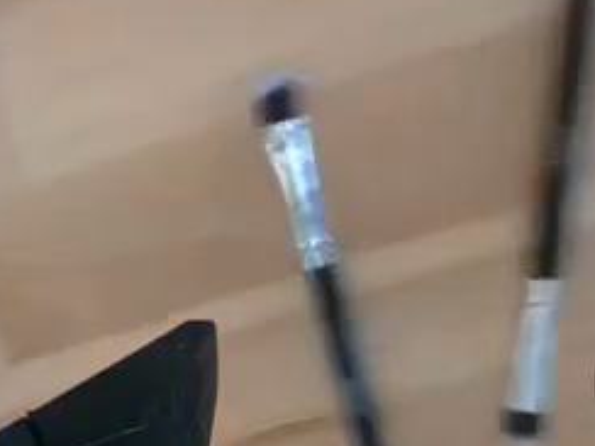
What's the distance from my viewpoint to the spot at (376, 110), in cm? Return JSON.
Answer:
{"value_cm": 22}
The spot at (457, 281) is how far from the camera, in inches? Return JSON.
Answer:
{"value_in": 9}
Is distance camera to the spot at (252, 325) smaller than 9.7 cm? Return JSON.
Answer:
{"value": false}
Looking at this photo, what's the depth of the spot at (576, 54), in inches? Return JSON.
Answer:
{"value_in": 8}
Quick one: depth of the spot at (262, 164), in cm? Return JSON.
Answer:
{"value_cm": 22}
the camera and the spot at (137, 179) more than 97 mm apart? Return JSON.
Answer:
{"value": true}
